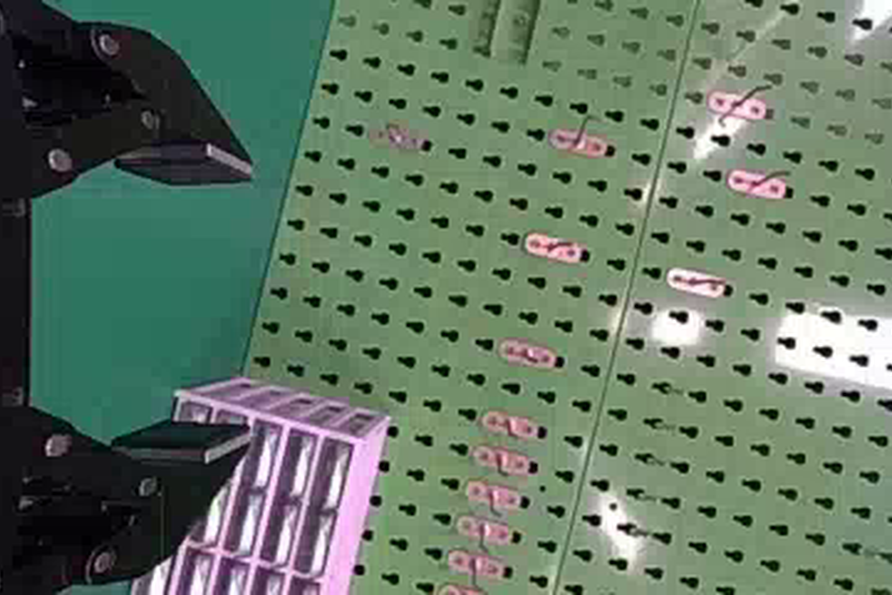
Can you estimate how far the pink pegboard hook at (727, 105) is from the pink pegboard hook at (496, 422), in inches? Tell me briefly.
The pink pegboard hook at (496, 422) and the pink pegboard hook at (727, 105) are 21.2 inches apart.
